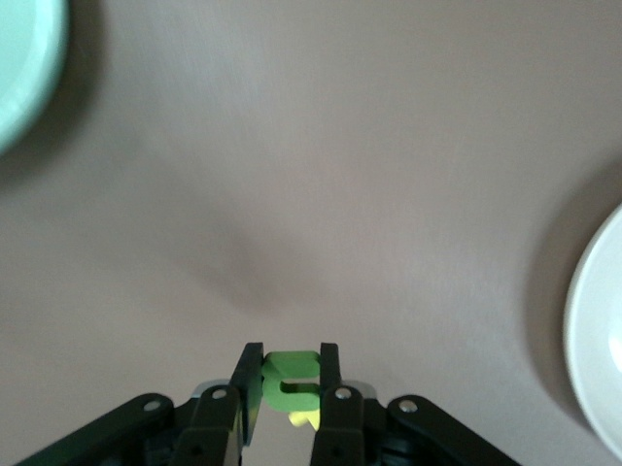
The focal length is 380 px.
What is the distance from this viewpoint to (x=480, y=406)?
23.2 centimetres

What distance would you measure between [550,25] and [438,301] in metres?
0.170

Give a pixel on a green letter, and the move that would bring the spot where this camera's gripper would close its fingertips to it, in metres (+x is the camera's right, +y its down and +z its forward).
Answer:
[288, 386], offset (0.000, -0.002, -0.013)

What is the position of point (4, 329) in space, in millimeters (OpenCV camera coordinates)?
(-195, 58, 235)

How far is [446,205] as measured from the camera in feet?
0.728

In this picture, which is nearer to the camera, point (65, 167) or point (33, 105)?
point (33, 105)

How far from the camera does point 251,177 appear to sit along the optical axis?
0.223m

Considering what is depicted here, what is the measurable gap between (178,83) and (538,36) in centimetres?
20.9

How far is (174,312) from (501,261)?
20.1cm

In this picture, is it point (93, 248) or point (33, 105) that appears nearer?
point (33, 105)

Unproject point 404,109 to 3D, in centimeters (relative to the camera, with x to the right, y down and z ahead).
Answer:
(5.2, -7.4, 21.8)

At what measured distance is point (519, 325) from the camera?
22.7 centimetres

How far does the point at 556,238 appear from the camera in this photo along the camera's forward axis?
0.222 meters

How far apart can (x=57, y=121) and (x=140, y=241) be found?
0.085 m

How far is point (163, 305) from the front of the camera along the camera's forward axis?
0.759 ft

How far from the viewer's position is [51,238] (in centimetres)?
22.9

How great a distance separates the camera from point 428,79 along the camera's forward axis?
216 millimetres
